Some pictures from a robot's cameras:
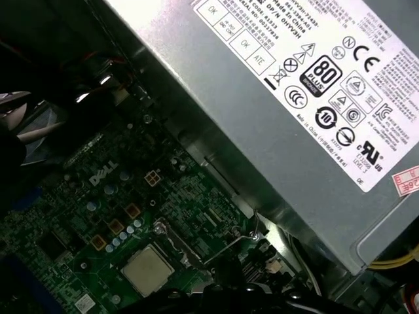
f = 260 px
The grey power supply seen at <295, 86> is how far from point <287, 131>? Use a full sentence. Taking depth into account, point <287, 131> and the grey power supply seen at <295, 86> are 14 mm apart.
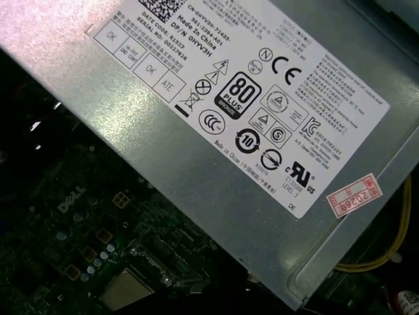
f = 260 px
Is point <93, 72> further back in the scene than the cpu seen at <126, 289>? no
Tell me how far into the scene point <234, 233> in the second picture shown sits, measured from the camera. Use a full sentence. The z-distance from the camera to point <234, 233> in the second picture shown is 71 mm.
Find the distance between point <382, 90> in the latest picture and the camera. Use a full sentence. The estimated depth of point <382, 90> in the latest picture from the camera is 74 mm.
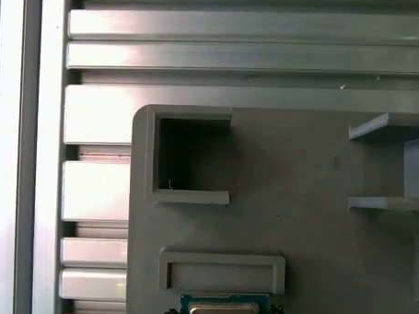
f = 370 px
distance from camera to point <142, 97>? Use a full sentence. Point <142, 97> is at a depth of 192 mm.
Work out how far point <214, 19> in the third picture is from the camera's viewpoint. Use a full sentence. Along the camera's viewing axis, point <214, 19> in the third picture is 196 mm out.
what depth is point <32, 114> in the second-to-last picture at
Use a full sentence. Measured from the camera, point <32, 114> in the second-to-last picture is 167 mm away.
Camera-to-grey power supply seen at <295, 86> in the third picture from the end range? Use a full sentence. The grey power supply seen at <295, 86> in the third picture from the end has a depth from the camera of 79 mm.
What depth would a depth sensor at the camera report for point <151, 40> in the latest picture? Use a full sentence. Point <151, 40> in the latest picture is at a depth of 196 mm.
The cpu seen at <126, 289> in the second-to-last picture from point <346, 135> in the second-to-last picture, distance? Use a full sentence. A string stretched from the cpu seen at <126, 289> in the second-to-last picture to point <346, 135> in the second-to-last picture would measure 195 mm.
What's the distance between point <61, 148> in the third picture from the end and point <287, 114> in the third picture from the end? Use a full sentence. The real-world distance between point <61, 148> in the third picture from the end and point <287, 114> in the third picture from the end is approximately 140 mm.
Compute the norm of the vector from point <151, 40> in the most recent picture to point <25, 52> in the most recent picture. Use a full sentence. The actual distance between point <151, 40> in the most recent picture and point <25, 52> in the most recent picture is close to 67 mm.
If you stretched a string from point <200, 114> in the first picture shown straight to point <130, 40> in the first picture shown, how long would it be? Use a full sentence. From point <200, 114> in the first picture shown to point <130, 40> in the first picture shown it is 38 mm.
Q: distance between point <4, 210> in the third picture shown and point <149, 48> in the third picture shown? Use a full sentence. The estimated distance from point <149, 48> in the third picture shown to point <4, 210> in the third picture shown is 114 mm.
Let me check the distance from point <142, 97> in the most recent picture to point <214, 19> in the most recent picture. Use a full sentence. A straight line from point <142, 97> in the most recent picture to point <214, 19> in the most recent picture would be 56 mm long.
